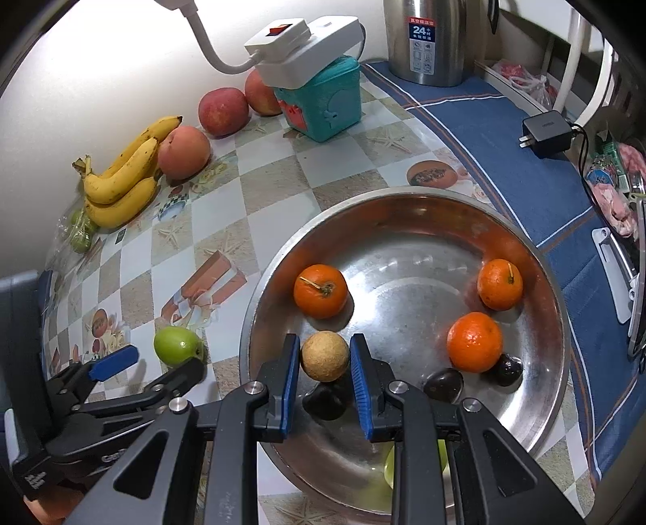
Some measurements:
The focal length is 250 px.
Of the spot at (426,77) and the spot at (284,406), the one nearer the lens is the spot at (284,406).
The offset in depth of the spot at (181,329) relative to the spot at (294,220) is -3.9 cm.
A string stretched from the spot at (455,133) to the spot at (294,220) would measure 21.3 cm.
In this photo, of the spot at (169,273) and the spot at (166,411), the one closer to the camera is the spot at (166,411).
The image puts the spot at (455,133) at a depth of 22.0 cm.
